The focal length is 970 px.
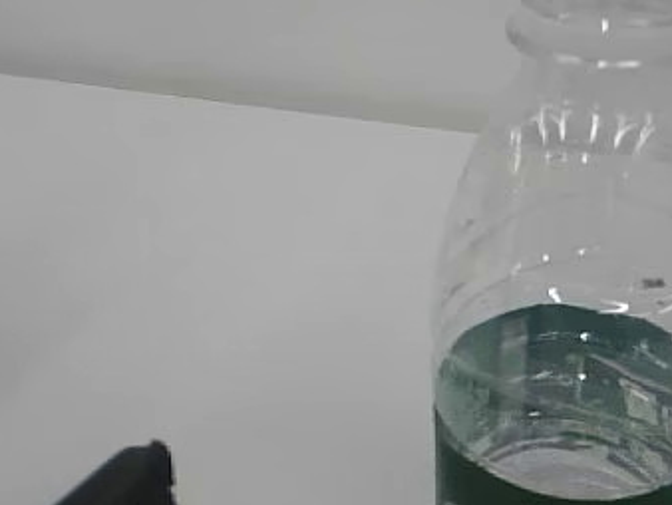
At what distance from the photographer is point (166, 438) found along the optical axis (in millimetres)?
310

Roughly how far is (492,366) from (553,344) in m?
0.013

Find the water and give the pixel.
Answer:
(575, 434)

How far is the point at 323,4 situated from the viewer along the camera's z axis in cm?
49.3

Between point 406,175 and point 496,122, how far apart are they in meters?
0.063

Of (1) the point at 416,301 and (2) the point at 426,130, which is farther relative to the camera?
(2) the point at 426,130

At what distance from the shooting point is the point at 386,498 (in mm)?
280

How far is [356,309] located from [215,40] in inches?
8.93

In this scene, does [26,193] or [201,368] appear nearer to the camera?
[201,368]

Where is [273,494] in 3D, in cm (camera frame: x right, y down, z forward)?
(-1.8, 7.0, 28.6)

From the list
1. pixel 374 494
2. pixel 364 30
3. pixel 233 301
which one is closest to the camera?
pixel 374 494

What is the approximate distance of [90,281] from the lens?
0.388 metres

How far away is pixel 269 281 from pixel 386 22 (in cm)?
17.0

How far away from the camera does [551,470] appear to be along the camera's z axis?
0.171 m

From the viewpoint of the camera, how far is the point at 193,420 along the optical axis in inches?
12.44

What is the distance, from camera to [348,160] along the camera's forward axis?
0.462m

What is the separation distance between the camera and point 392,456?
0.967 feet

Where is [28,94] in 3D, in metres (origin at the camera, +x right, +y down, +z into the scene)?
(-0.163, -0.084, 0.547)
